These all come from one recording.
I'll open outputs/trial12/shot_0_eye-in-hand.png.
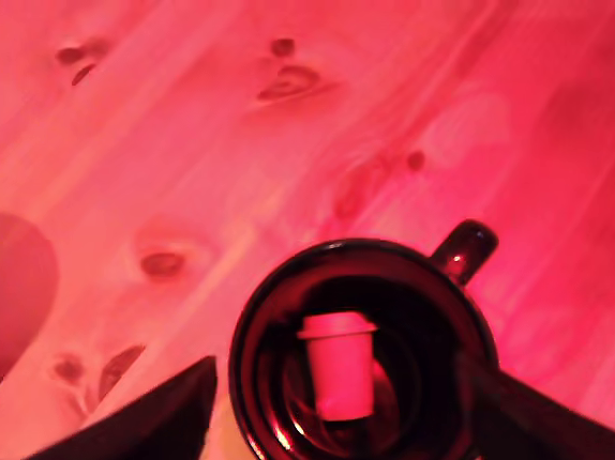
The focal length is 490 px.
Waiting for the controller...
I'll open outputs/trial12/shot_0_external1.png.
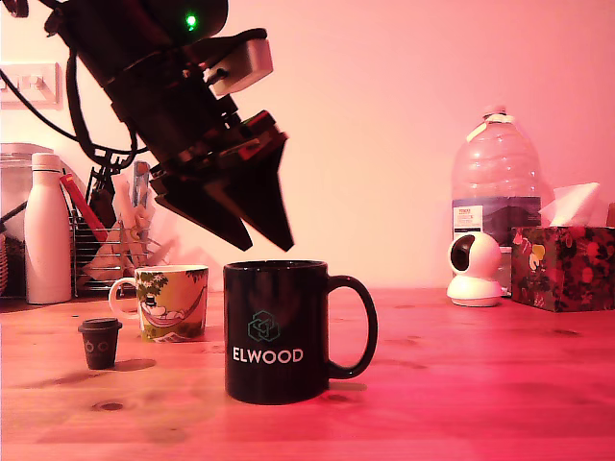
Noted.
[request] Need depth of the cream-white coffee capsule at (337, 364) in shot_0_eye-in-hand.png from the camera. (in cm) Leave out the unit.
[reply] 19.4
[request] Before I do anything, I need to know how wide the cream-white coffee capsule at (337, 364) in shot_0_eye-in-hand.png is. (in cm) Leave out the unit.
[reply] 2.6
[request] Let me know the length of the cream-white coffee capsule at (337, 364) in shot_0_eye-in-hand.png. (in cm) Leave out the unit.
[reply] 4.1
